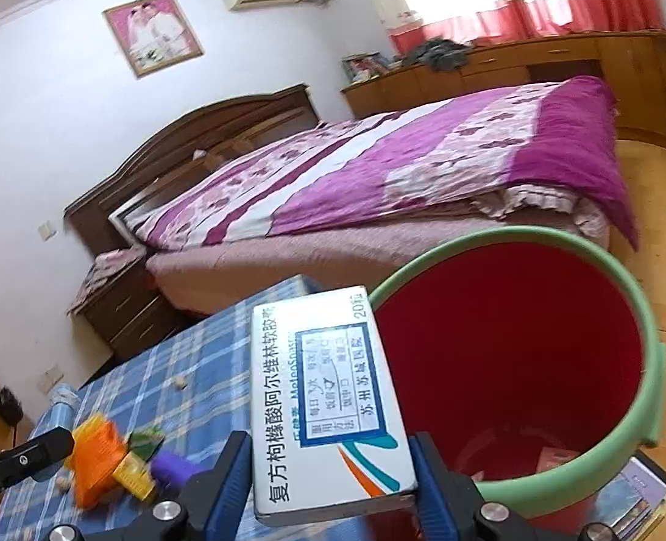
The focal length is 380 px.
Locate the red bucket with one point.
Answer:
(510, 362)

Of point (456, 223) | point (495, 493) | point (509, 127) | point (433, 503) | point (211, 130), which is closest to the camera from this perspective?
point (433, 503)

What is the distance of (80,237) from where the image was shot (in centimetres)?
178.0

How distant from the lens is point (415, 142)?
1.186 m

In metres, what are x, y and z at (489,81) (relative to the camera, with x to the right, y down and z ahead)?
(1.169, -1.512, 2.441)

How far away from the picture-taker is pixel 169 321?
180.9cm

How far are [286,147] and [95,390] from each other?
6.949 ft

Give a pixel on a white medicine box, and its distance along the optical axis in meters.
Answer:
[327, 403], 0.115 meters

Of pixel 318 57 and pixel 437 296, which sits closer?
pixel 437 296

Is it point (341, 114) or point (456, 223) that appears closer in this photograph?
point (456, 223)

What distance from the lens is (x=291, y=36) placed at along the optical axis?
113.56 inches

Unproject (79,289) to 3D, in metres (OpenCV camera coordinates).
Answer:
(-1.419, 0.038, 1.762)

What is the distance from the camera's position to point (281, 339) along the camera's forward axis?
13.9cm

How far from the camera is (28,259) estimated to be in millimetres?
1556

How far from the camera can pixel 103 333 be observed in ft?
5.134

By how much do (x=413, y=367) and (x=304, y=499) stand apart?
0.272 meters

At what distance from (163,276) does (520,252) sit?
1644 mm

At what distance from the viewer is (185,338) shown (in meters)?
0.494

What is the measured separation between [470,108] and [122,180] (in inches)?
73.50
